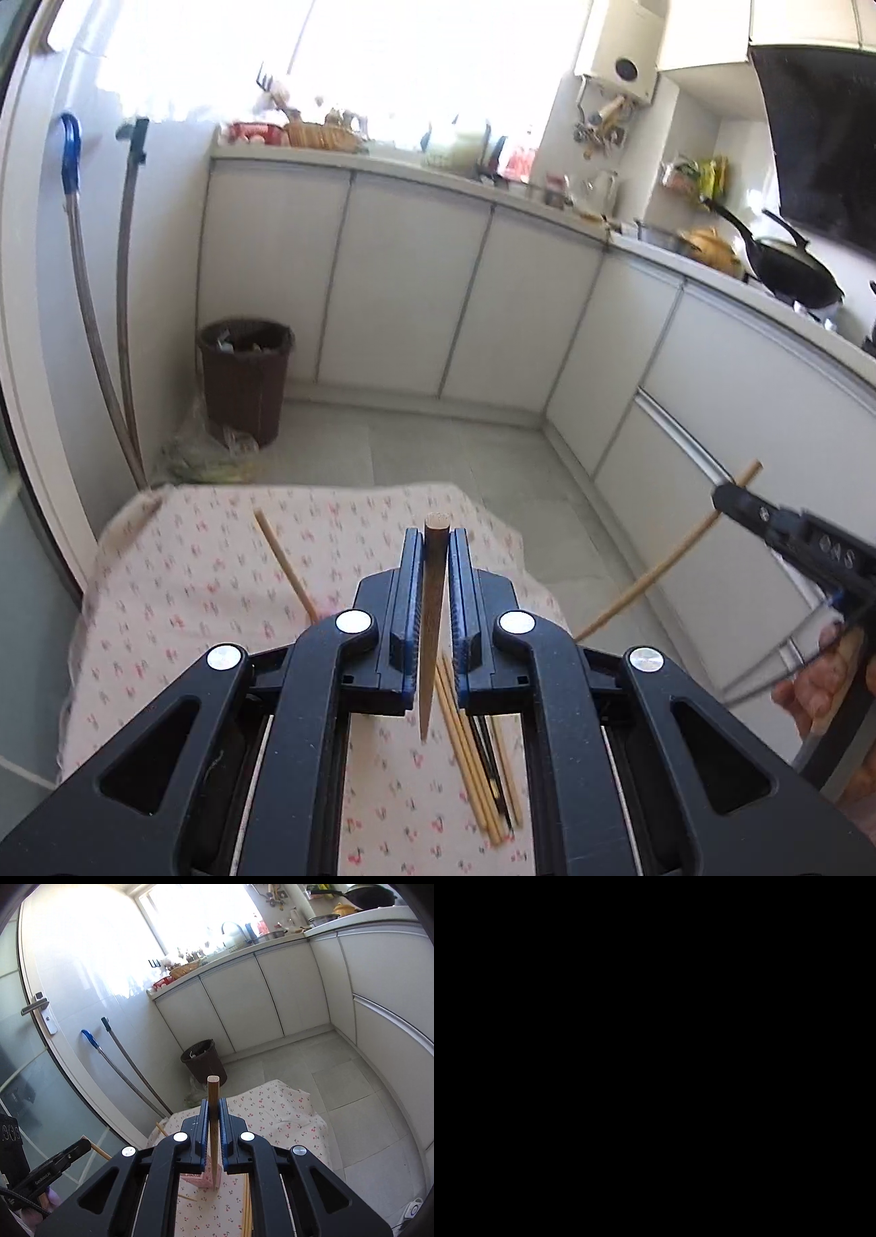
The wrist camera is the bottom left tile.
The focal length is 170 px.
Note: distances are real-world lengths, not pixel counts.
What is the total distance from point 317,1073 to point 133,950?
164.6 centimetres

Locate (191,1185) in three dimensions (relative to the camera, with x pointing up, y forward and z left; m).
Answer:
(-0.357, 0.393, 0.068)

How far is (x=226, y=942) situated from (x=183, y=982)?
64.7 centimetres

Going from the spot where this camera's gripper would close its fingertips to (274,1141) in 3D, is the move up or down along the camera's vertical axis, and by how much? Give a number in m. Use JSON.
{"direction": "down", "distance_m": 0.178}

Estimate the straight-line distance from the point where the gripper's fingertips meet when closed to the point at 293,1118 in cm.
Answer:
39.9

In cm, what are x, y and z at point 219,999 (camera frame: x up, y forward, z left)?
(44.4, 110.6, -4.1)

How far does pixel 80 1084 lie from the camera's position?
435 millimetres

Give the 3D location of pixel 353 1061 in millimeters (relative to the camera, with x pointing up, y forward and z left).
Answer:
(12, 757, -846)

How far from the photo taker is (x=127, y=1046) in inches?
33.63

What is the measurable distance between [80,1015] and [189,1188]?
0.84 m

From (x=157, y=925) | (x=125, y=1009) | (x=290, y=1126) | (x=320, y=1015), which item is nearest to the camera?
(x=290, y=1126)

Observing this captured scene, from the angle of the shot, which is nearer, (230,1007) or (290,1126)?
(290,1126)

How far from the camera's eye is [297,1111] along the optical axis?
0.45 meters

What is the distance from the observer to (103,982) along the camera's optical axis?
2.425 ft

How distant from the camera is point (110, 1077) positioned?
2.257ft

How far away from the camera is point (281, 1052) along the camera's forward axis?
1198mm

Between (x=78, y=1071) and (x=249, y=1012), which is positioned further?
(x=249, y=1012)

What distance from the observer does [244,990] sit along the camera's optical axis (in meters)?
1.04

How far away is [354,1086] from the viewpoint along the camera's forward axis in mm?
635

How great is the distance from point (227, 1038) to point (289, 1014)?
50.5cm

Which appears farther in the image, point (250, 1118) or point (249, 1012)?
point (249, 1012)

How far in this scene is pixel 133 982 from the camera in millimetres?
1002

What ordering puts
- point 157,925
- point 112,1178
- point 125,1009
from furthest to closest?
point 157,925 > point 125,1009 > point 112,1178

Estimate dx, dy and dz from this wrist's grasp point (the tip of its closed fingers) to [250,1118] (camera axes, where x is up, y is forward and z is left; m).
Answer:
(-0.144, 0.383, -0.115)

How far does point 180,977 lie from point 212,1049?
0.62 metres

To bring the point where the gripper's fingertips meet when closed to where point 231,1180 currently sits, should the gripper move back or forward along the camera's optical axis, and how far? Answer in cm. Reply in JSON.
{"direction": "forward", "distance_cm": 23.6}

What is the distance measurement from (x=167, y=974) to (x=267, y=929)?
1.04 metres
